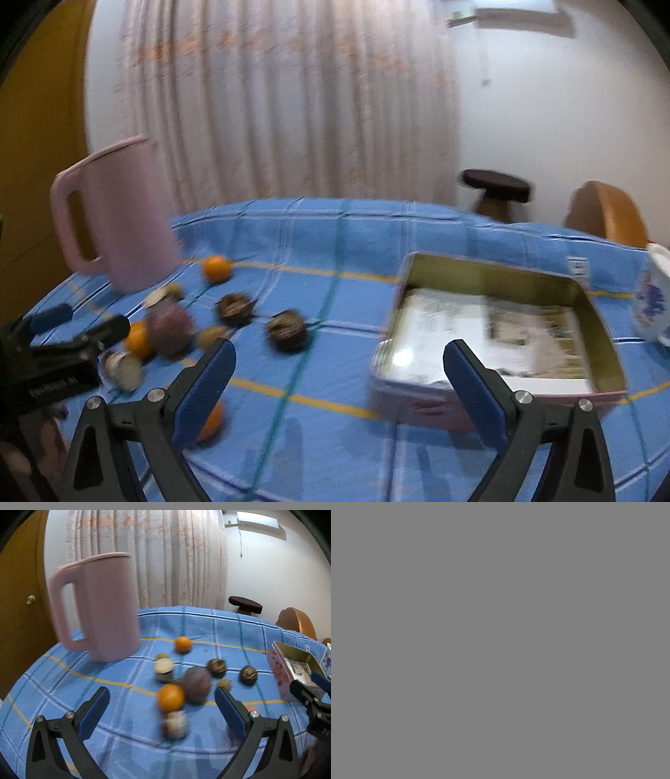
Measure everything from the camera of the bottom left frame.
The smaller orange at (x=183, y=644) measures 4.0 cm across.
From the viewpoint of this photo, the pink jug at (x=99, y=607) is 19.0 cm away.
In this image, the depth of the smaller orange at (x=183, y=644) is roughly 26.0 cm.
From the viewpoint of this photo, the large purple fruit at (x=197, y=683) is 15.2 cm away.
